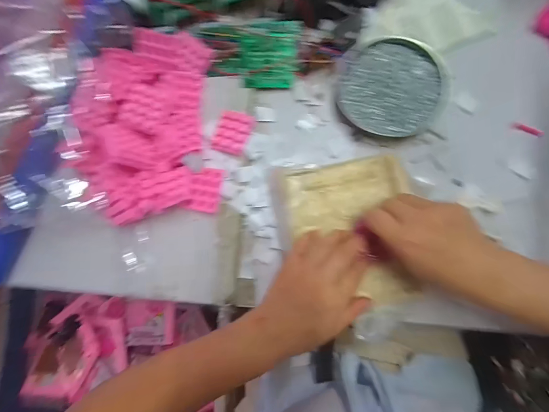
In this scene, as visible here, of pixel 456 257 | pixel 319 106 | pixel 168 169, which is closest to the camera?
pixel 456 257

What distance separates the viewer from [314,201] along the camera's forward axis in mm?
328

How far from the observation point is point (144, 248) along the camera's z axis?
0.34 meters

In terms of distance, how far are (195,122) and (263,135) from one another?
0.09 m

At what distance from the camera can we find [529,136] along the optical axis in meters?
0.33

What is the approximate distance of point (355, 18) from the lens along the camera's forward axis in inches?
14.45

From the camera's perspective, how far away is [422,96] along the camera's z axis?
1.113 feet

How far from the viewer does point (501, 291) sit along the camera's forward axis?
0.756ft

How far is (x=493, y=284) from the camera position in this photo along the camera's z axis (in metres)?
0.23

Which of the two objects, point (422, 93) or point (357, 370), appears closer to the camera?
point (357, 370)

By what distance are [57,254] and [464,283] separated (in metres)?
0.56

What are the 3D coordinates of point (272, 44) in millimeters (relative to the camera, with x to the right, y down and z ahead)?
(-3, -225, 362)

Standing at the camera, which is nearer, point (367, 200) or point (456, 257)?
point (456, 257)

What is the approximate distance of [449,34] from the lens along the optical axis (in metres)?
0.35

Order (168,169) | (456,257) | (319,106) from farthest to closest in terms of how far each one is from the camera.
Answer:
(319,106) > (168,169) > (456,257)

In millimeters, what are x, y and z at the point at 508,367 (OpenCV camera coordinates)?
(528, 363, 583)

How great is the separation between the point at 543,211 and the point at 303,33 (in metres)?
0.38

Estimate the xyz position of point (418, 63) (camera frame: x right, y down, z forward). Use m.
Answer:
(0.190, -0.189, 0.343)

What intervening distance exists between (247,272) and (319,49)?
318mm

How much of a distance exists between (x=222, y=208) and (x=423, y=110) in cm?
29.4

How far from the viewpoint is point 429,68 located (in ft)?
1.11

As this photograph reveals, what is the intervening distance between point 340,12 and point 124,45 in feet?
1.01

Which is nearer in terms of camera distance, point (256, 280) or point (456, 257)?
point (456, 257)
